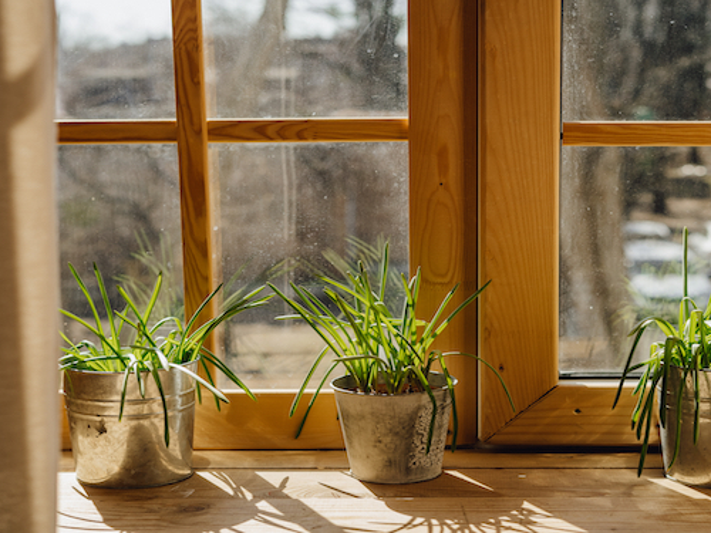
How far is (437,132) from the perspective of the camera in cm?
112

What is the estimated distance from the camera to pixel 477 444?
1163 mm

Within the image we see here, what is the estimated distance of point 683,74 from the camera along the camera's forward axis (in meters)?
1.10

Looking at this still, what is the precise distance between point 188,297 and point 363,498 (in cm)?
42

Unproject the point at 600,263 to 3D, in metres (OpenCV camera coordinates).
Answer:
(0.39, 0.00, 1.14)

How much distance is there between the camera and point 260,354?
1198mm

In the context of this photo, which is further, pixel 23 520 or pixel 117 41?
pixel 117 41

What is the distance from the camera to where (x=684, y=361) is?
0.95 m

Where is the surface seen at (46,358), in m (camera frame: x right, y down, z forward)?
(-0.24, 0.07, 0.59)

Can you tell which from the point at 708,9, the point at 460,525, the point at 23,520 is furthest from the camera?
the point at 708,9

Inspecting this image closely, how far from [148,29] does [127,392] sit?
567 millimetres

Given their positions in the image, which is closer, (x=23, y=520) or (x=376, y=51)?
(x=23, y=520)

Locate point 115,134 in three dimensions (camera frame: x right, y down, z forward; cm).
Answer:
(-37, -21, 117)

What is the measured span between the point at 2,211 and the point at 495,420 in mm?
801

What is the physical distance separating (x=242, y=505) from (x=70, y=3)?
2.65 feet

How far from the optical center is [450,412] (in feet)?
3.52

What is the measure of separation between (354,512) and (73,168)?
0.70 metres

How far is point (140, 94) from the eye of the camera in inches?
46.5

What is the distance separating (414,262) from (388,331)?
148 millimetres

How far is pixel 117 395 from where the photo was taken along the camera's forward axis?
0.99 m

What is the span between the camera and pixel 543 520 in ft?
2.97

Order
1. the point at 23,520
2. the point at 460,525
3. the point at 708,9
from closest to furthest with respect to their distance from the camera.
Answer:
the point at 23,520 → the point at 460,525 → the point at 708,9

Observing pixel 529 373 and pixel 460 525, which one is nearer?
pixel 460 525
